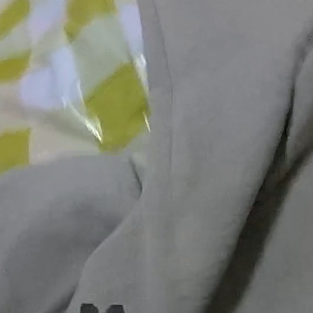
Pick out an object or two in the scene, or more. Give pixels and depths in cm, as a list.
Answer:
- pants (222,143): 22.5 cm
- checked bedsheet (9,61): 40.6 cm

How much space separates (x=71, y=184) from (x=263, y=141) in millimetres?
112

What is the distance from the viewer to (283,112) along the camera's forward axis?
226 mm

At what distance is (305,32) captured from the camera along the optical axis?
243mm

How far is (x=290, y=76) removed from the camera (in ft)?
0.771

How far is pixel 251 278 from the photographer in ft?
0.666

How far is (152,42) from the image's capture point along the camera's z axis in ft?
0.934

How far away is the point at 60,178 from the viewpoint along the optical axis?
26.3 cm

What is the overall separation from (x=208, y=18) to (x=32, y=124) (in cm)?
15.7

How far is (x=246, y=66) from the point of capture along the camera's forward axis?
248 millimetres

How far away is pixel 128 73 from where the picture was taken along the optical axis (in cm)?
30.3

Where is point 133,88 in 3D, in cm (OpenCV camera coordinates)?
(-1.5, -4.6, 29.5)

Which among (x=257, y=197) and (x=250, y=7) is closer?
(x=257, y=197)

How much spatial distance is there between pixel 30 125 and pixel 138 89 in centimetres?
9.9

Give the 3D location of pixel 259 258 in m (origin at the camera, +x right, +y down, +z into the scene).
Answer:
(0.050, 0.048, 0.206)

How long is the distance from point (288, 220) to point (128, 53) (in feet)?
0.545

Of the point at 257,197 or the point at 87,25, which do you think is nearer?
the point at 257,197
